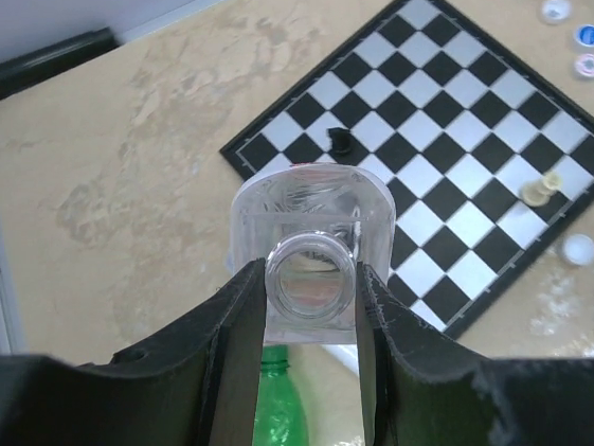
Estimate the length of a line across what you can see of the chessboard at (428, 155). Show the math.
Physical size ≈ 31.4 cm
Edge pixels: (317, 67), (546, 249)
Apparent size = √((546 - 317)² + (249 - 67)²) = 293 px
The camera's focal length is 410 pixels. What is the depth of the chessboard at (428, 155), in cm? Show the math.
Depth = focal length · physical size / apparent size = 410 · 31.4 / 293 = 43.9 cm
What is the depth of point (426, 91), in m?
0.46
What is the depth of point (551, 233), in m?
0.41
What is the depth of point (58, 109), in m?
0.53
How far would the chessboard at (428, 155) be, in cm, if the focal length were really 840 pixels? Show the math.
Depth = focal length · physical size / apparent size = 840 · 31.4 / 293 = 90.0 cm
